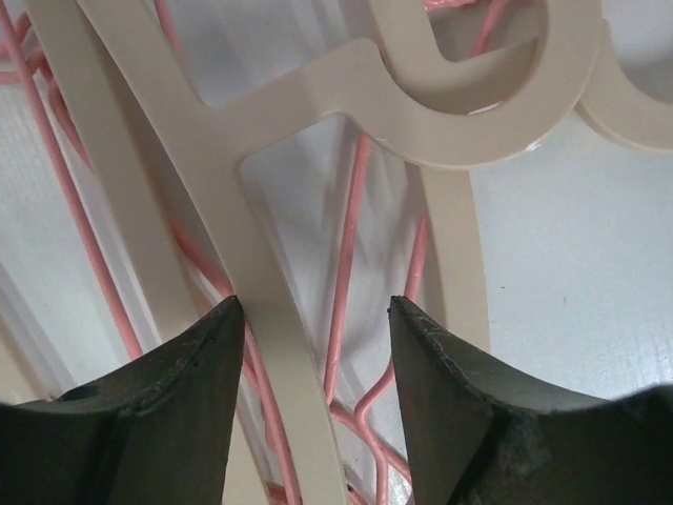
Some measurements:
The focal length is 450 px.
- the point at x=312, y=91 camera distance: 5.2 inches
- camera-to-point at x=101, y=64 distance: 5.3 inches
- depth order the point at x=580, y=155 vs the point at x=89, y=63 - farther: The point at x=580, y=155
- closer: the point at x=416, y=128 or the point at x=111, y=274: The point at x=416, y=128
